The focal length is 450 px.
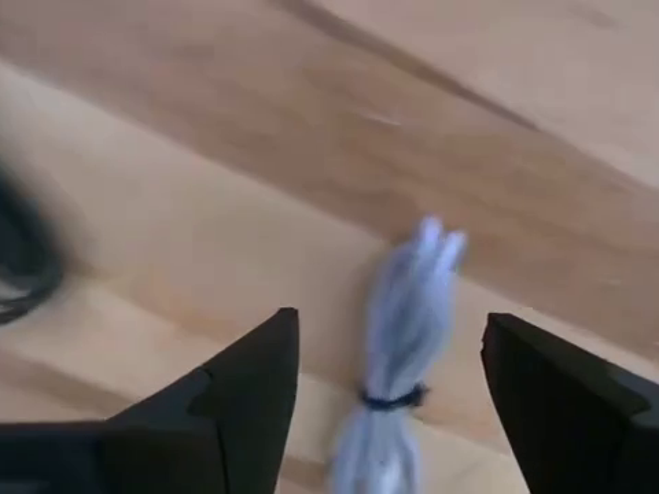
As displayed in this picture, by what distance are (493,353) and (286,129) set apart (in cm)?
7.0

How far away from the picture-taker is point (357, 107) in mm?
104

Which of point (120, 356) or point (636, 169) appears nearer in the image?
point (636, 169)

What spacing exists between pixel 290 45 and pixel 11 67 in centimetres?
6.5

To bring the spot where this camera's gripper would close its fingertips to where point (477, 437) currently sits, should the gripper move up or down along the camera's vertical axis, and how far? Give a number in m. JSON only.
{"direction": "down", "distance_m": 0.043}

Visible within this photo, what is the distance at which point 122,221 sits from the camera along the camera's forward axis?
0.121 m

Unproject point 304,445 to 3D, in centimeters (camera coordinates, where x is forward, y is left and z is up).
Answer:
(15.0, 0.8, -6.7)

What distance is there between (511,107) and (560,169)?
0.066 ft

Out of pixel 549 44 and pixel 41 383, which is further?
pixel 41 383

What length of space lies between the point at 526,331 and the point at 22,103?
0.126m

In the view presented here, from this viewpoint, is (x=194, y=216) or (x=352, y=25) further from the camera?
(x=194, y=216)

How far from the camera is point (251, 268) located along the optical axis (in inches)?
4.86

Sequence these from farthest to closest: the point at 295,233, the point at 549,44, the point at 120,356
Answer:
the point at 120,356, the point at 295,233, the point at 549,44

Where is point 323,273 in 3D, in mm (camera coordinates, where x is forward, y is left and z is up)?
(122, 1, -7)

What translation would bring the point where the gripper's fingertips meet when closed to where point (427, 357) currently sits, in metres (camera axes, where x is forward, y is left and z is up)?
(0.018, -0.012, -0.013)

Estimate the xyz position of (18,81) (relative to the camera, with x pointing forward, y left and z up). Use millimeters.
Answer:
(108, 73, 39)

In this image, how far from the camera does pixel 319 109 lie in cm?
10.5

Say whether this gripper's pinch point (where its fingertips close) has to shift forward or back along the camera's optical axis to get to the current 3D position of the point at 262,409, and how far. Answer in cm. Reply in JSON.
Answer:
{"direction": "back", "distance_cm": 3.2}

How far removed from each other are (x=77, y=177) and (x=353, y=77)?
0.074 m

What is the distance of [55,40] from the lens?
0.103m

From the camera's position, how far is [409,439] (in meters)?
0.143

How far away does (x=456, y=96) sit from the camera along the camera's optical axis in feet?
0.331

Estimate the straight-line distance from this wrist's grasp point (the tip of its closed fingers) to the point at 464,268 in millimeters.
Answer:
26

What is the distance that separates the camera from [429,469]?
0.150m

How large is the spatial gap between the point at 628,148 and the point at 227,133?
96mm

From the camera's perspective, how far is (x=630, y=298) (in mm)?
117

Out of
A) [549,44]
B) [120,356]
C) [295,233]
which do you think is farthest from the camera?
[120,356]
